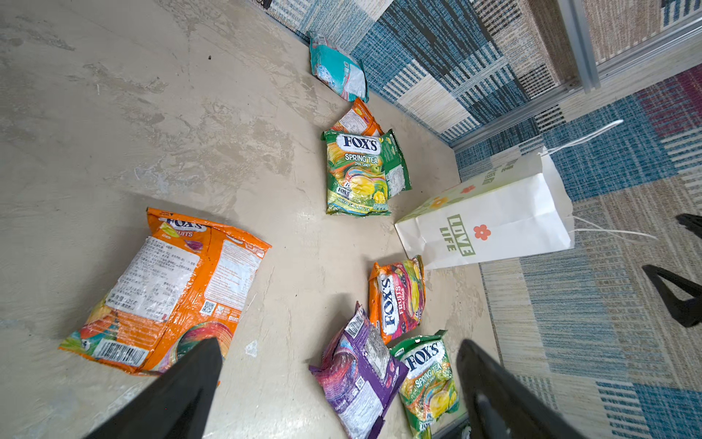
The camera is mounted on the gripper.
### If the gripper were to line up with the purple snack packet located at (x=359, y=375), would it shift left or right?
right

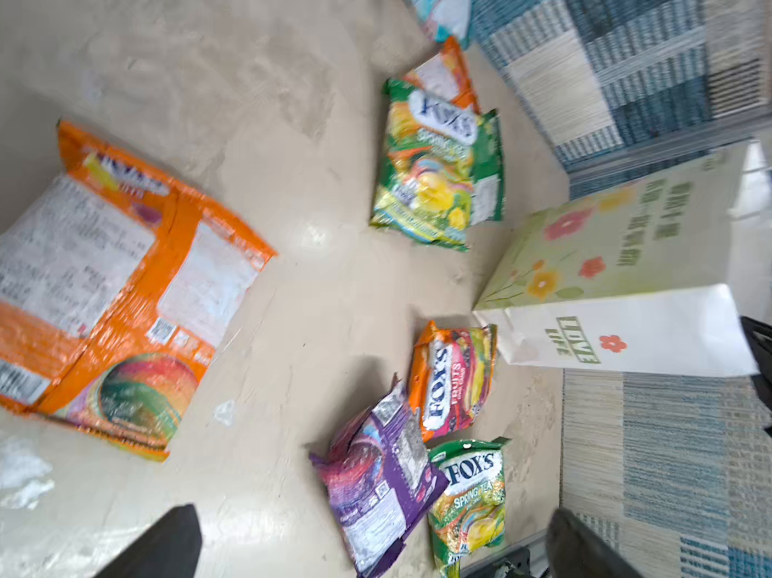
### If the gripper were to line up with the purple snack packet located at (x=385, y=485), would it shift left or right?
right

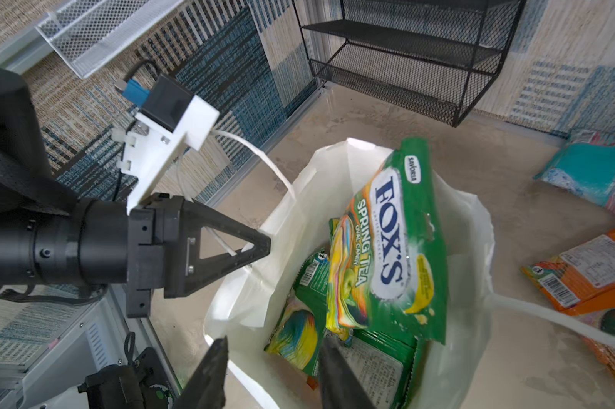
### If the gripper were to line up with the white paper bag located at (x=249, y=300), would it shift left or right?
left

